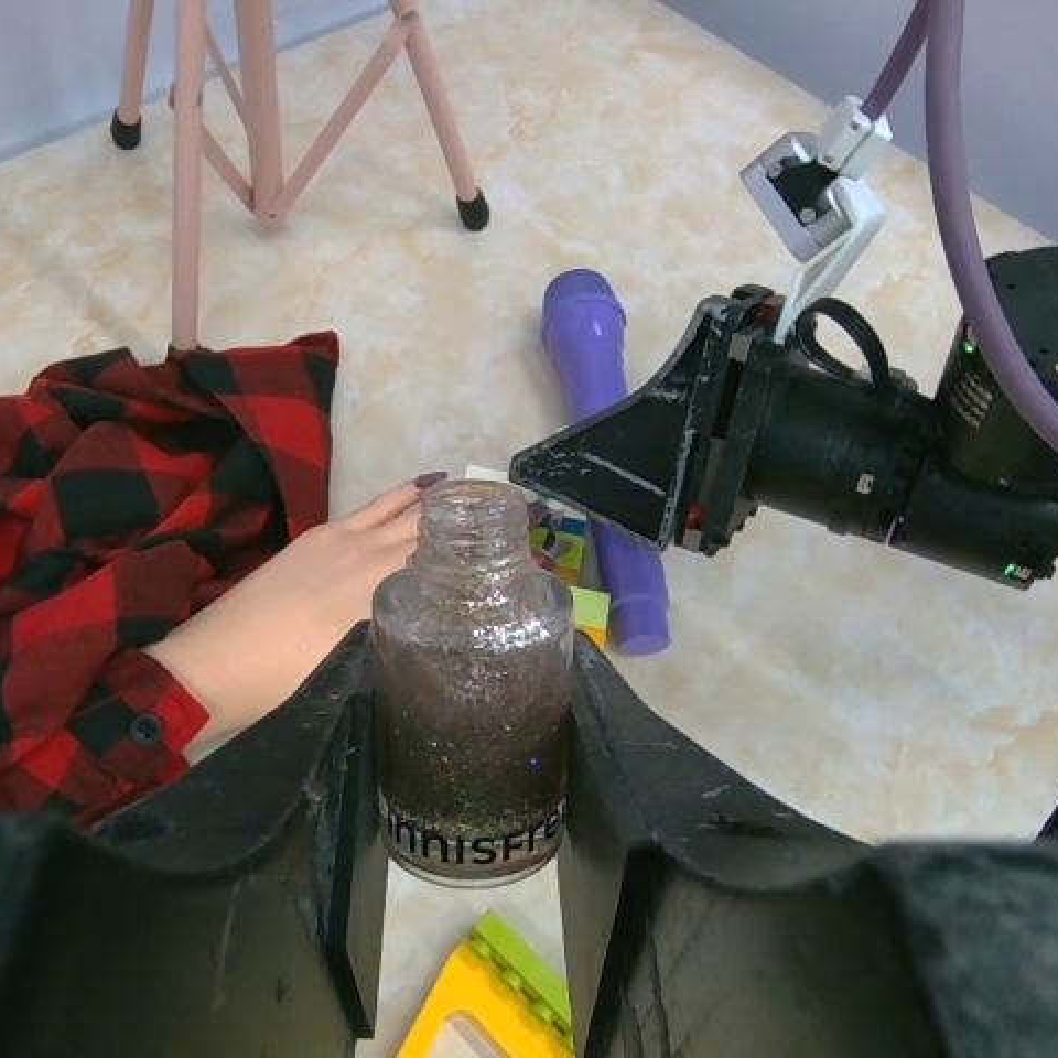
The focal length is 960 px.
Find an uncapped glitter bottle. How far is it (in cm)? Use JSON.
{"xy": [470, 662], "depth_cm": 10.3}
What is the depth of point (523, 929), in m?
0.40
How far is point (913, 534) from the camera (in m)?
0.34
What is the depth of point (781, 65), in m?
0.82
